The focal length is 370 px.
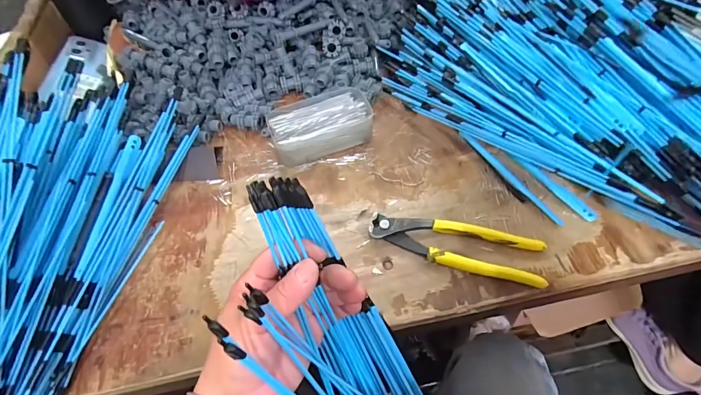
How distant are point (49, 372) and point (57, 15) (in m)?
0.519

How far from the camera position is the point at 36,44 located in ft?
1.634

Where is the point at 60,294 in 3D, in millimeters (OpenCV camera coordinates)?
(-248, 83, 319)

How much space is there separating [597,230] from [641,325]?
66.2 centimetres

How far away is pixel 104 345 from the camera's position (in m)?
0.332

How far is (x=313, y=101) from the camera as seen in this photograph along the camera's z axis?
453 mm

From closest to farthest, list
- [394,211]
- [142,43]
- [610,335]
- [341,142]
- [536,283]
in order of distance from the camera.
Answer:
[536,283] → [394,211] → [341,142] → [142,43] → [610,335]

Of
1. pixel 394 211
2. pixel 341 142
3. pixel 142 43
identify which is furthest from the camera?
pixel 142 43

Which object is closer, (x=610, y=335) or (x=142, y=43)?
(x=142, y=43)

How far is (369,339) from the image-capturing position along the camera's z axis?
1.019 feet

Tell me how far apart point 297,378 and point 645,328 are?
90.2 centimetres

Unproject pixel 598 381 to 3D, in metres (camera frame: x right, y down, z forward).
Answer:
(0.657, 0.488, 0.990)

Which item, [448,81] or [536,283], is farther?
[448,81]

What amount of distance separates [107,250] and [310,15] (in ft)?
1.380

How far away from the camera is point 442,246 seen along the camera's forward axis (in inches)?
14.49

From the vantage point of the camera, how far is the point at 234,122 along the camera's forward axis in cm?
46.2

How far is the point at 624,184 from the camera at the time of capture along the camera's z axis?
0.329m

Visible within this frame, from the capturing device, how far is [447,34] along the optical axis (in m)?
0.486

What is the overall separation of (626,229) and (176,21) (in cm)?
60.5

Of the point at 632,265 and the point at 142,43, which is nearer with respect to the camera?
the point at 632,265

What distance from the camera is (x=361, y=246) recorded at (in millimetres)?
375

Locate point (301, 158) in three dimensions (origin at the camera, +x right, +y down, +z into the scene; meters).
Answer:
(-0.057, -0.045, 0.431)

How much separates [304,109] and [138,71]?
241 millimetres
